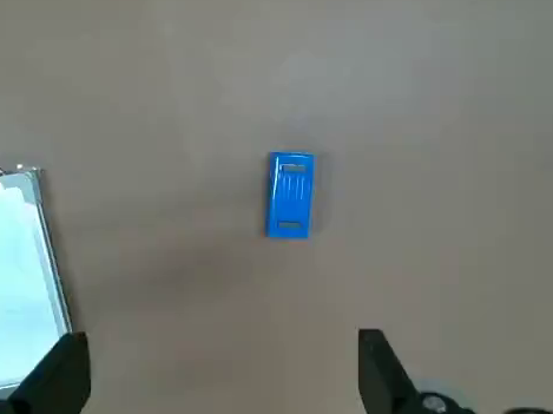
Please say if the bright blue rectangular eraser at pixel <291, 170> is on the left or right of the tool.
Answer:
right
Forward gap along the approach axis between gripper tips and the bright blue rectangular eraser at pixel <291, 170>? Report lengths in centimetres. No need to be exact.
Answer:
41
